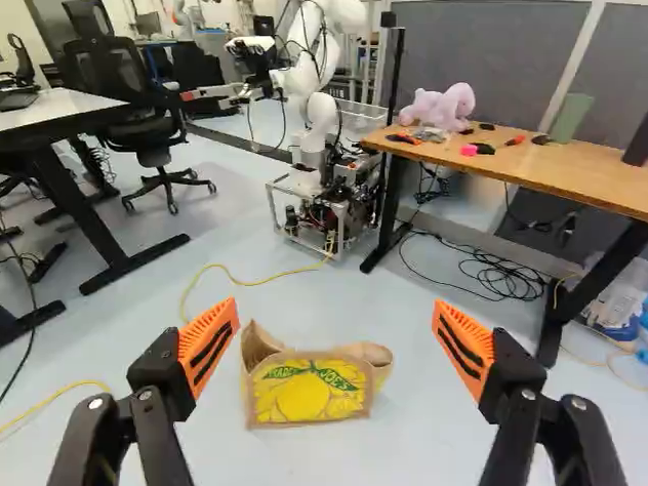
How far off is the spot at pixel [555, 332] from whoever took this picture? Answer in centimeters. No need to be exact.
96 cm
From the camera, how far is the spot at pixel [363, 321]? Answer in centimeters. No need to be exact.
111 cm
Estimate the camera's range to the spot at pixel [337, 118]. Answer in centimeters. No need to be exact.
107 cm
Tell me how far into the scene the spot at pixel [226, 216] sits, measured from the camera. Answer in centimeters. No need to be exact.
185 cm
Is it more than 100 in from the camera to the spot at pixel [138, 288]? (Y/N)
N
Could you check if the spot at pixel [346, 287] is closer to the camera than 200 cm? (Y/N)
Y
